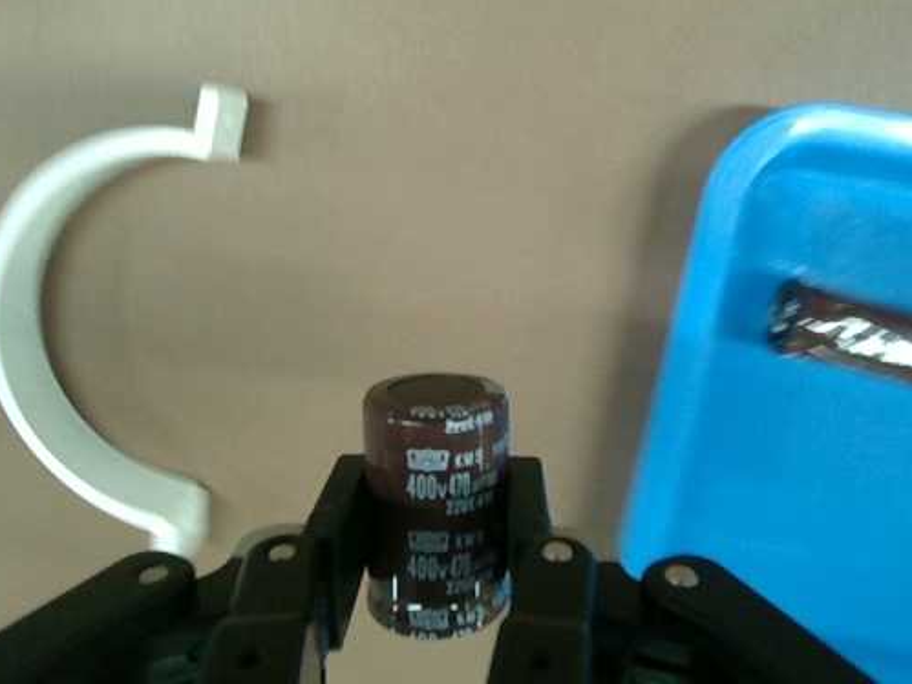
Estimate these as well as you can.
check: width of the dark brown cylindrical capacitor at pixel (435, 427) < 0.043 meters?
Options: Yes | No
Yes
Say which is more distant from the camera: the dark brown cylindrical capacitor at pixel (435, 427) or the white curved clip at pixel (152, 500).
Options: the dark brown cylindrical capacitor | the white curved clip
the white curved clip
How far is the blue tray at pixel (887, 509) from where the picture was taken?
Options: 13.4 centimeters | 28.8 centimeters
28.8 centimeters
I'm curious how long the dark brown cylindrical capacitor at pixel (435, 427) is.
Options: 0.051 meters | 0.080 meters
0.051 meters
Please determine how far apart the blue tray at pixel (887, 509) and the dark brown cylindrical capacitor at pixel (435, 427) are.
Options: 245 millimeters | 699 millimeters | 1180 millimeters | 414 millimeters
245 millimeters
